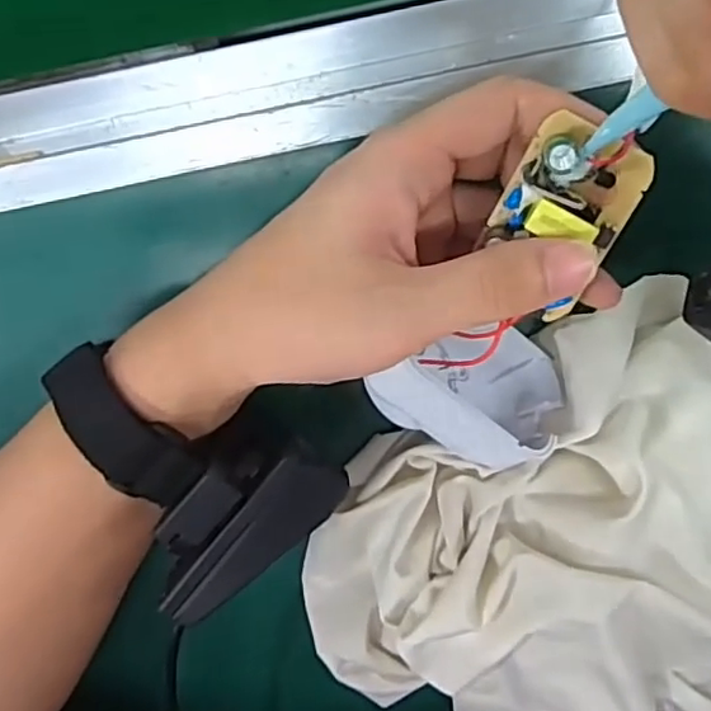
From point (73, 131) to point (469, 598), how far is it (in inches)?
8.73

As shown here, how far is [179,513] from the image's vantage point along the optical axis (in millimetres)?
244

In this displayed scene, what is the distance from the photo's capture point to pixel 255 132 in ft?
0.89

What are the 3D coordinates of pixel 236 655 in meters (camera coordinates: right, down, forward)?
(-0.050, 0.129, 0.335)

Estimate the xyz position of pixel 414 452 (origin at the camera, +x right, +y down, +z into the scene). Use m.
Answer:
(0.023, 0.035, 0.281)

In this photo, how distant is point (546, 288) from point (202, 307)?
0.348 feet

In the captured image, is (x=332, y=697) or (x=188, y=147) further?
(x=332, y=697)

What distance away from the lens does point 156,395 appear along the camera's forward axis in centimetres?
23.6

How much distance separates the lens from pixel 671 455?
252 millimetres

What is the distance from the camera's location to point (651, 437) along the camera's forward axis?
0.26m

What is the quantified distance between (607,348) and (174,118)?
0.18 m

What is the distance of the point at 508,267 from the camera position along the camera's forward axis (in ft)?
0.68

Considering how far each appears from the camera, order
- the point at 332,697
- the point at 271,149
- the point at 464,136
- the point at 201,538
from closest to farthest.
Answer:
the point at 464,136
the point at 201,538
the point at 271,149
the point at 332,697

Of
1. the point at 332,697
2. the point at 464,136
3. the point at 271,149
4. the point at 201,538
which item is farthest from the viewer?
the point at 332,697

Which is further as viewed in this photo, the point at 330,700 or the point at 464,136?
the point at 330,700

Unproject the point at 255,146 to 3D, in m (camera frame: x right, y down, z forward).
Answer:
(-0.035, -0.077, 0.272)

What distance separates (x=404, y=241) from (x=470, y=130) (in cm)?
3.9

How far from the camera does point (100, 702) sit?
12.54 inches

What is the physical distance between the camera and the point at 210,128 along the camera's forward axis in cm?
27.7

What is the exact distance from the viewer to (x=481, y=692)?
0.32 metres

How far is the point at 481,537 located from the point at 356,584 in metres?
0.07
